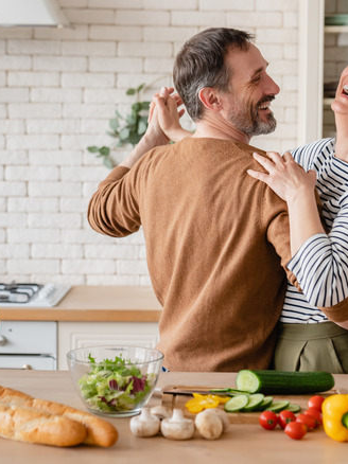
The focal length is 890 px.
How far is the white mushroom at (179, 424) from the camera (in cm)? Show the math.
Opposite edges: (160, 425), (194, 425)
True size ~ 6.1 cm
Size in the image = 194 - 160 = 34 px
Distance from the camera = focal length * true size / size in the image = 890 * 6.1 / 34 = 159.7 cm
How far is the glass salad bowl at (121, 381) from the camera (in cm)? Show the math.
Opposite edges: (68, 368), (162, 368)
True size ~ 17.7 cm
Size in the image = 162 - 68 = 94 px
Distance from the camera = focal length * true size / size in the image = 890 * 17.7 / 94 = 167.6 cm
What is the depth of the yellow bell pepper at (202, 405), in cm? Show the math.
Opposite edges: (185, 408), (219, 398)
True size ~ 6.7 cm
Size in the image = sqrt((219 - 185)**2 + (408 - 398)**2) = 35 px
Distance from the camera = focal length * true size / size in the image = 890 * 6.7 / 35 = 170.4 cm
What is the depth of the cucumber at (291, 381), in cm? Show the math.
Opposite edges: (235, 381), (334, 384)
True size ~ 20.4 cm
Size in the image = sqrt((334 - 235)**2 + (384 - 381)**2) = 99 px
Distance from the camera = focal length * true size / size in the image = 890 * 20.4 / 99 = 183.4 cm
